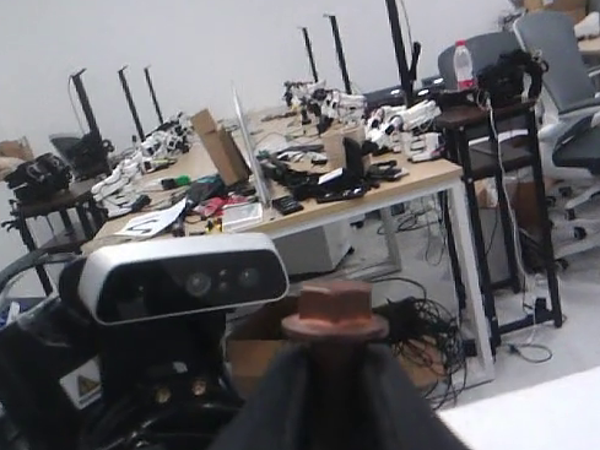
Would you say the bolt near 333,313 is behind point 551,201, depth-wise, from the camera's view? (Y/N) N
